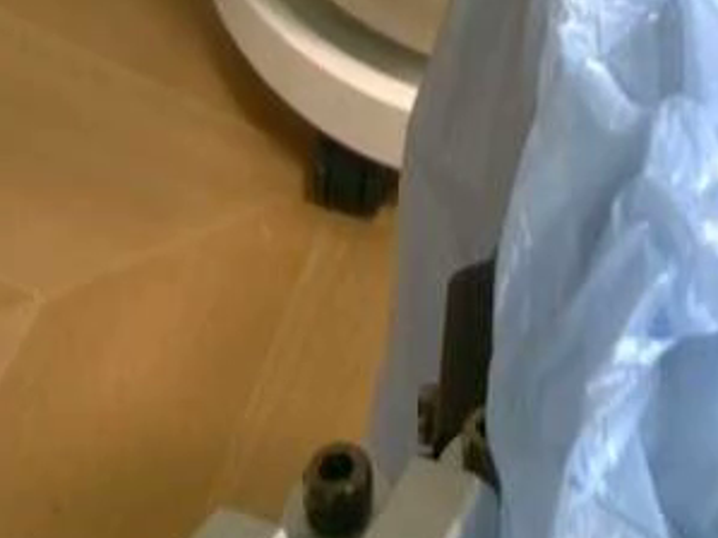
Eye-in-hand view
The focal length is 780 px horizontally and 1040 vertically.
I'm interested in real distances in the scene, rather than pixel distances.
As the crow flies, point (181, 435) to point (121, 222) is 127 mm.
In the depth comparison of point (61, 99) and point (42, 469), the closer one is point (42, 469).
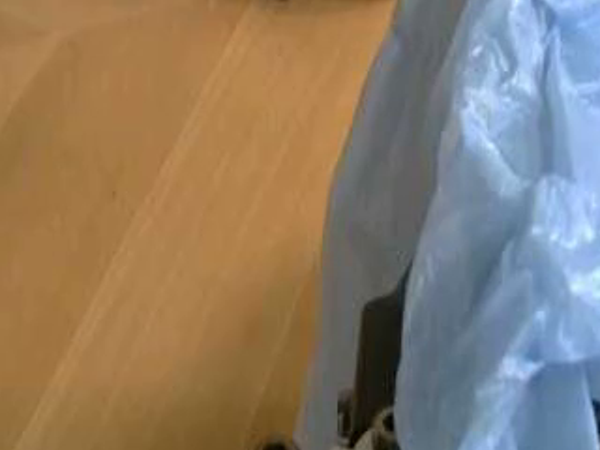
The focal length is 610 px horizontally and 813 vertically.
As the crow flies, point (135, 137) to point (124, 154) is 16 mm.
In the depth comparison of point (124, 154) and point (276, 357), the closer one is point (276, 357).
